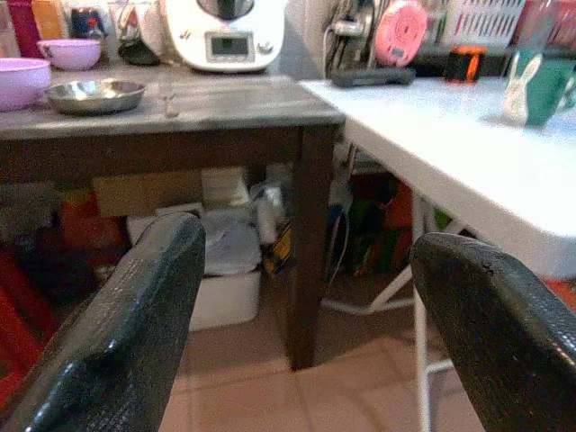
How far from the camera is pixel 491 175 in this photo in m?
0.399

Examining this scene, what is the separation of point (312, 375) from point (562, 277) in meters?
0.799

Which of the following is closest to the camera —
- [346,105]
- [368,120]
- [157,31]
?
[368,120]

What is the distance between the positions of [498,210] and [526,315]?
0.320 meters

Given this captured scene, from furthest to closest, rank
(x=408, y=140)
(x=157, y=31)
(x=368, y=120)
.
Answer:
(x=157, y=31) → (x=368, y=120) → (x=408, y=140)

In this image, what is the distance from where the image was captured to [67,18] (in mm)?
973

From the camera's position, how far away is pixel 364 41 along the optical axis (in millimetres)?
963

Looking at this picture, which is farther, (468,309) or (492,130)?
(492,130)

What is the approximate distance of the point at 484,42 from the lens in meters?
0.999

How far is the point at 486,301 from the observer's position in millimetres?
73

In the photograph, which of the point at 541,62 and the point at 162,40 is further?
the point at 162,40

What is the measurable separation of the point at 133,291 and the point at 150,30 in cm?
114.9

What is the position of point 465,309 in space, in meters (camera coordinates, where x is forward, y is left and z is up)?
(0.079, -0.038, -0.021)

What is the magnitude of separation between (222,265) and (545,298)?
96.5 cm

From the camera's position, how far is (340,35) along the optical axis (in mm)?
1033

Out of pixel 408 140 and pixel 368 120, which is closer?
pixel 408 140

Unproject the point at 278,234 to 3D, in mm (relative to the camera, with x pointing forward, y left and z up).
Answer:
(1181, 43, -64)

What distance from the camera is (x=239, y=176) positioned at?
119.8cm

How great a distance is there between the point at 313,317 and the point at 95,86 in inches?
26.75

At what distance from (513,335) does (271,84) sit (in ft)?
2.717

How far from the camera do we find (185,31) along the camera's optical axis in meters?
0.882

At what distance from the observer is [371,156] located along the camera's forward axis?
0.564 m

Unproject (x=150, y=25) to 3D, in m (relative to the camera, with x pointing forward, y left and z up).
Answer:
(1.011, 0.394, 0.526)
